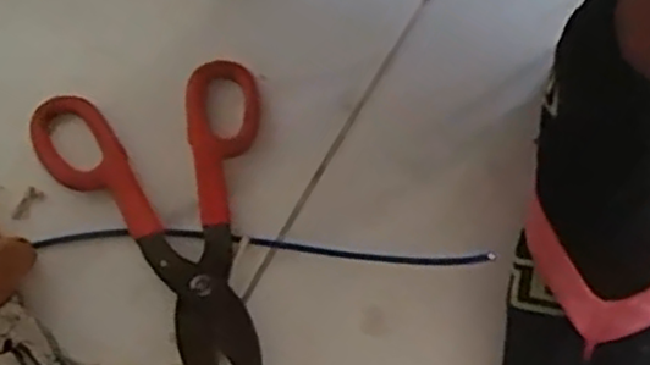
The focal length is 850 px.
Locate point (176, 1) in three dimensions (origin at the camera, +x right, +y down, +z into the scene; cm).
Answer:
(-8.8, -10.6, 50.2)

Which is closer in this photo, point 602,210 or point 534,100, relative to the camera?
point 602,210

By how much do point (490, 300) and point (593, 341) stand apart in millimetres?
54

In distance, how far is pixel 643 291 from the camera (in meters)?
0.413

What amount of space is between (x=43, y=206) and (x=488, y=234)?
23.4 centimetres

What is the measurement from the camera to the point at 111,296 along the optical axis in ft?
1.395

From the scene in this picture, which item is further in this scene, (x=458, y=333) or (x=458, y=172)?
(x=458, y=172)

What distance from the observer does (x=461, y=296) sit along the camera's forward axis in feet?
1.424

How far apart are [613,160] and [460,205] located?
0.261 ft

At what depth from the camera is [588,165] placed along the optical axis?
1.462 feet

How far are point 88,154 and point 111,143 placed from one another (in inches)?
0.55

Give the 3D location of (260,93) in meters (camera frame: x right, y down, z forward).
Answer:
(-0.037, -0.050, 0.484)

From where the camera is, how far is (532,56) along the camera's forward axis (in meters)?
0.513

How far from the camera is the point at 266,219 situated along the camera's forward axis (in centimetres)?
45.2

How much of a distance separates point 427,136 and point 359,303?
115 millimetres

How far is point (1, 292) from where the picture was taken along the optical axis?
0.386 m

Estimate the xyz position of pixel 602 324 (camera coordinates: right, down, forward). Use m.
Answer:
(0.130, 0.067, 0.406)

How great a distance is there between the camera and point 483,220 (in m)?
0.457

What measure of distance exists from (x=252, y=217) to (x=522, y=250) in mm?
141

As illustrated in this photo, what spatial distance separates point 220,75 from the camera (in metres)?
0.482
